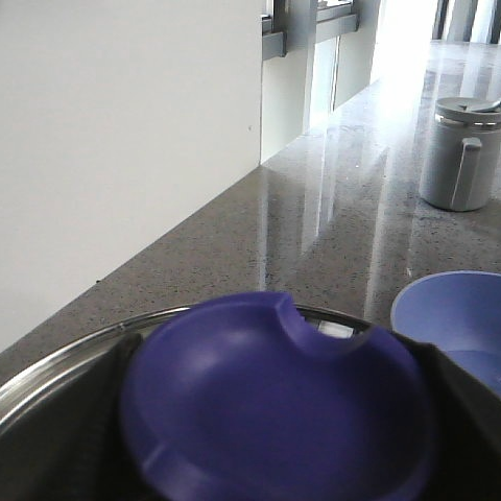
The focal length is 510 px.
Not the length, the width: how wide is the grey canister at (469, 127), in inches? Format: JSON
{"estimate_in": 3.1}
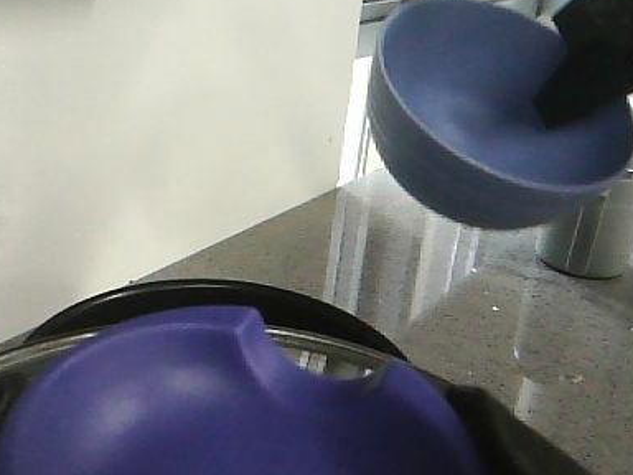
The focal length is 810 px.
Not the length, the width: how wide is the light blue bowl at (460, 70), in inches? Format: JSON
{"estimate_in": 5.5}
